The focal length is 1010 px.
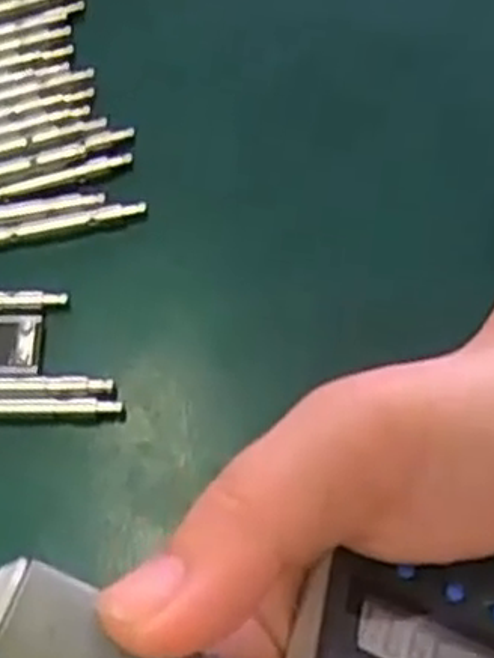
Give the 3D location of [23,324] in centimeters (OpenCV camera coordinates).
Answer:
(-6.0, -0.1, 26.7)

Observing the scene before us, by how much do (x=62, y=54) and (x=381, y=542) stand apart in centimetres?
18.9

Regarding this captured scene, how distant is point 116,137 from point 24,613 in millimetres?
163

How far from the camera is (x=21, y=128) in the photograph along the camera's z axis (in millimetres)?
288

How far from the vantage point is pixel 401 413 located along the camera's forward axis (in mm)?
179

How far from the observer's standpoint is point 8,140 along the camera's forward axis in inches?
11.28

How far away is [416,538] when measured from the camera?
18.2 centimetres

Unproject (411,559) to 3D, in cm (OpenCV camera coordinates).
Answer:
(2.8, 4.0, 18.5)

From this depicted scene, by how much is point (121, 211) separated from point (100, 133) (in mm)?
27

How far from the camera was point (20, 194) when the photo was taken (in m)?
0.284

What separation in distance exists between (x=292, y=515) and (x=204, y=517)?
0.014 metres

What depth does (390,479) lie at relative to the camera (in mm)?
176

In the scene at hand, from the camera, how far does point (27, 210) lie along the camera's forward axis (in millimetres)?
282

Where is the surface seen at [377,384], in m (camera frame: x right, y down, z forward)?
(0.023, 0.009, 0.182)

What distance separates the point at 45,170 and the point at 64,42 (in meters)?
0.046

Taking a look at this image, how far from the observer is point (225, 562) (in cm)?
16.2

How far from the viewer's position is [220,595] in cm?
16.1
